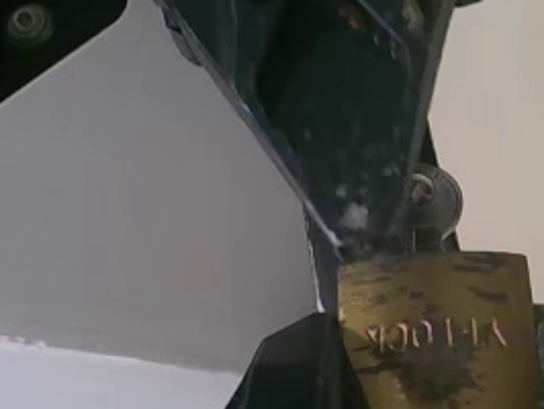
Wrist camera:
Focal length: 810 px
As the crow flies, point (320, 256) to the small golden brass padlock at pixel (434, 350) is 0.9 inches.
As the crow flies, point (446, 207) to point (403, 334) is 0.7 inches.
As the crow flies, point (313, 46) to point (350, 244) is 0.9 inches.
As the crow flies, point (164, 391) to point (176, 342) is 1.9 inches.
Point (320, 256) has a depth from the camera of 4.1 inches.
Of point (403, 334) and point (164, 391), nearest the camera position is point (403, 334).
Measured from the camera, the farther of point (350, 244) and point (176, 342) is point (176, 342).
